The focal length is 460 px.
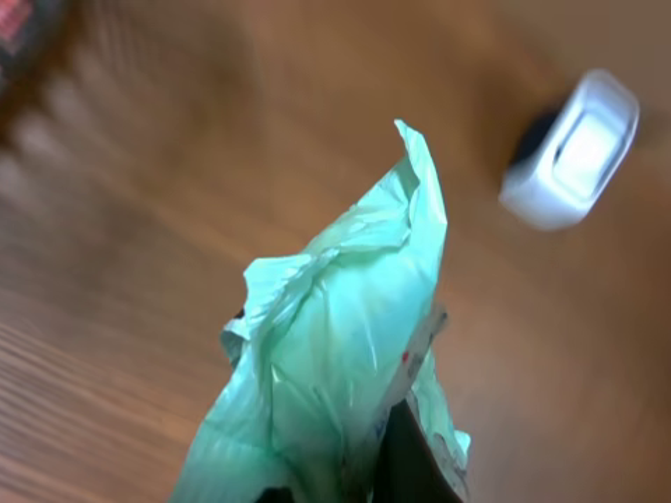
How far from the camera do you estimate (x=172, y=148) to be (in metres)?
0.372

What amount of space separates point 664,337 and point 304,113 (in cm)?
55.9

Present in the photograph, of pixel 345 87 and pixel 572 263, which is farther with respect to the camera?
pixel 572 263

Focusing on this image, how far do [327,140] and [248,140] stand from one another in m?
0.075

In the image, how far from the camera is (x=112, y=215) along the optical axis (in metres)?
0.354

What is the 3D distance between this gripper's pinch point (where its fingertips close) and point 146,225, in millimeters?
312

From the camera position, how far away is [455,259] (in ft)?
1.552

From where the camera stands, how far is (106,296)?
0.351 meters

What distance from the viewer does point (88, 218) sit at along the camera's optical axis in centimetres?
34.8

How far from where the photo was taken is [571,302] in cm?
53.3

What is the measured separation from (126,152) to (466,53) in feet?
1.175

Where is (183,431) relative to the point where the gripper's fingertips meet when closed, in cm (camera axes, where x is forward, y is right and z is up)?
(27.4, -12.4, -11.2)

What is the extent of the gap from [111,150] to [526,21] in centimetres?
45.5

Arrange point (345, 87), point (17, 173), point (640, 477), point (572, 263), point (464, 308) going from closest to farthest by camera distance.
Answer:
point (17, 173)
point (345, 87)
point (464, 308)
point (572, 263)
point (640, 477)

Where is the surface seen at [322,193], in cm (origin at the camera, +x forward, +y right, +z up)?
(42.0, -1.2, 5.4)

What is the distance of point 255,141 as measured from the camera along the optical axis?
39.8 cm

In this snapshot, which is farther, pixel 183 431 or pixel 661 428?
pixel 661 428

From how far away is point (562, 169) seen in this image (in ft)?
1.485

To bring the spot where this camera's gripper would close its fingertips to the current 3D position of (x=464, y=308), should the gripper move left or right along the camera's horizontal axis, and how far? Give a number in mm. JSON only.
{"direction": "right", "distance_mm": 136}

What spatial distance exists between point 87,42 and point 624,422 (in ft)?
2.313

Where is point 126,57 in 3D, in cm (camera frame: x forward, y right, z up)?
(36.1, -16.6, 15.4)

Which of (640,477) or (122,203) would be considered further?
(640,477)

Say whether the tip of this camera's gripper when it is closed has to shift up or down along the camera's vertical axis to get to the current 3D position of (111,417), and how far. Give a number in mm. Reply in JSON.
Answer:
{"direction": "down", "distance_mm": 94}

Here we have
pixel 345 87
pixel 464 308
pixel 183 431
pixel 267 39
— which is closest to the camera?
pixel 183 431

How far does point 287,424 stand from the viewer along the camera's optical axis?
77 millimetres

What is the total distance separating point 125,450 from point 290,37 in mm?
376

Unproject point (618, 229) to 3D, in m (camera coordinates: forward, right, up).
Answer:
(0.568, 0.361, 0.028)
